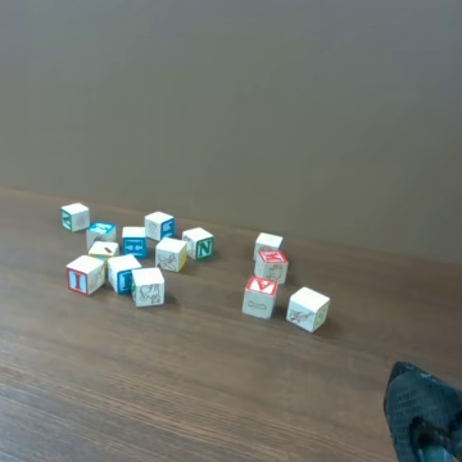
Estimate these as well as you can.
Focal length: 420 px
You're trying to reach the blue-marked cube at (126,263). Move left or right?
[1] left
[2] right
[1] left

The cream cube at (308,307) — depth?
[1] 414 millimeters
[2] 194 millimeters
[1] 414 millimeters

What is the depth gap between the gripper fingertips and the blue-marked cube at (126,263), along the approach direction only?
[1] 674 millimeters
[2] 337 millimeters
[2] 337 millimeters

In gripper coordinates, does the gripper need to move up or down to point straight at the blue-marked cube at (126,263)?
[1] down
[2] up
[1] down

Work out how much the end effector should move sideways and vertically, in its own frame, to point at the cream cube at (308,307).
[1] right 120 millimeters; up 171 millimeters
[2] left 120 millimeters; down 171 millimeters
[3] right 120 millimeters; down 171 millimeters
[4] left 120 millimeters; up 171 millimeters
[3] right 120 millimeters; down 171 millimeters

